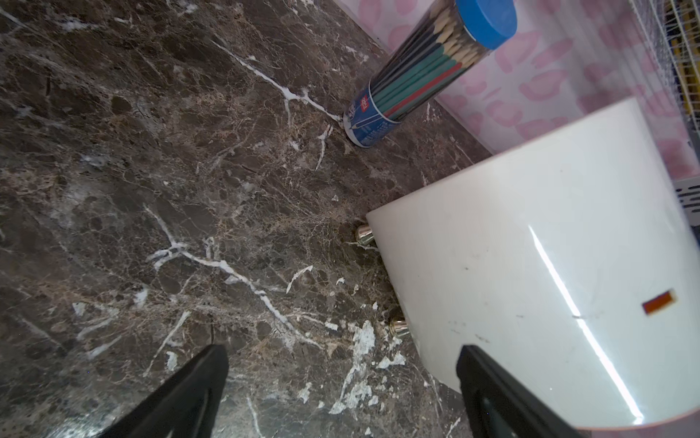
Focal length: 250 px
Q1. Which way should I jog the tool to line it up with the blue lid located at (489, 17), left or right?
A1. right

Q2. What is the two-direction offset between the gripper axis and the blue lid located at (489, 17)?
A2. 0.116 metres right, 0.133 metres up

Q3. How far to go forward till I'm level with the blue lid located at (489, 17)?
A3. ~0.176 metres

